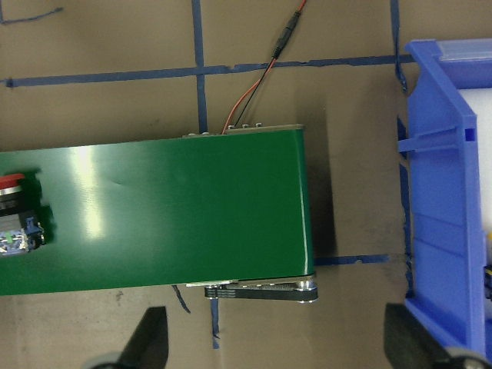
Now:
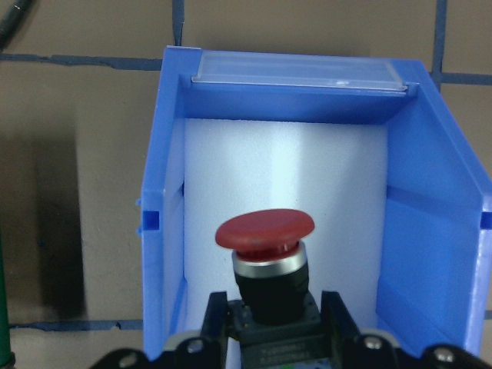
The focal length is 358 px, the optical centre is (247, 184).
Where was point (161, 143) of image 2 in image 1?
[454, 92]
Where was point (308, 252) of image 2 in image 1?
out of view
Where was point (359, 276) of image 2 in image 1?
out of view
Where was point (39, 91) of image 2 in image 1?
[300, 86]
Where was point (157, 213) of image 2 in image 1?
[474, 129]
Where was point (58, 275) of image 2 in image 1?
[315, 221]
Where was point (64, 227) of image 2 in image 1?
[320, 184]
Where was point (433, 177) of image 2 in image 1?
out of view
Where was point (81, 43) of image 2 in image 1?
[328, 50]
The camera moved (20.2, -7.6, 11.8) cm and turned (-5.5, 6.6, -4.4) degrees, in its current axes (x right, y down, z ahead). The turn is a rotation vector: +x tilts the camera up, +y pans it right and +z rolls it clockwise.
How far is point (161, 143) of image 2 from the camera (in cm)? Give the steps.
In image 1: (454, 92)
Lens distortion: small
Corrected for the turn = (454, 92) rotated by (5.5, -6.6, 4.4) degrees = (414, 75)
Shift in x = 414 - 161 = 253 px
Pixels from centre = 414 - 247 = 167 px
Depth = (focal length * move right - pixels from centre * move ahead) / shift = (358 * 20.2 - 167 * 11.8) / 253 = (7231.6 - 1970.6) / 253 = 5261 / 253 = 20.8 cm
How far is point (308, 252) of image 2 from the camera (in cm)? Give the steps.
In image 1: out of view, so can't triangulate
Depth by eye ~ 31.3 cm
